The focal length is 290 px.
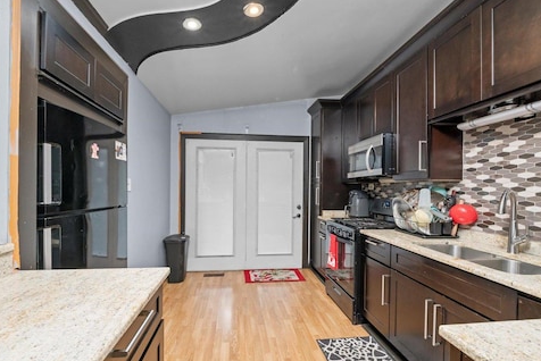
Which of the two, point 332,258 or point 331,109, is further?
point 331,109

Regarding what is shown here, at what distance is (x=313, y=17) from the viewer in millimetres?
2087

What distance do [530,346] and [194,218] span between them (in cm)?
398

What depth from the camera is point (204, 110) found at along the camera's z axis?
4.30 metres

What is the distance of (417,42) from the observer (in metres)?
2.29

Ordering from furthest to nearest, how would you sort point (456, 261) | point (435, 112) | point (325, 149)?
point (325, 149), point (435, 112), point (456, 261)

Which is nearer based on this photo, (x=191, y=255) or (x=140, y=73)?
(x=140, y=73)

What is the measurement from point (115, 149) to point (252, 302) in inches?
82.4

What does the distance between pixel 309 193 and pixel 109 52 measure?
10.2 feet

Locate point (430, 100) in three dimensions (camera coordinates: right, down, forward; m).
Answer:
(1.18, -0.60, 2.17)

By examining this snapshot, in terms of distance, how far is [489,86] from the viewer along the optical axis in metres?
1.64

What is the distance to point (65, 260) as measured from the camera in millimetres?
1473

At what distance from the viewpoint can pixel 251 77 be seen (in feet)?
10.4

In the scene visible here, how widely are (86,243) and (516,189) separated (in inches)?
103

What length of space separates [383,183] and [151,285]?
3041 millimetres

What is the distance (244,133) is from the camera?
4.40 m

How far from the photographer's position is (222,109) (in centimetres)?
437

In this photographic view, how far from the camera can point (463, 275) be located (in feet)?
5.10

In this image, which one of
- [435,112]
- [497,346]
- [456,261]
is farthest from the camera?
[435,112]

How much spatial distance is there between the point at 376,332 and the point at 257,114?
3.21 m

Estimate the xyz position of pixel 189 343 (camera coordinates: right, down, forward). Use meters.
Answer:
(-0.65, 1.30, 2.35)

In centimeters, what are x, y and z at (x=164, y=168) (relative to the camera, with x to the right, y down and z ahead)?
(-142, -16, 389)

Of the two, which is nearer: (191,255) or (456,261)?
(456,261)
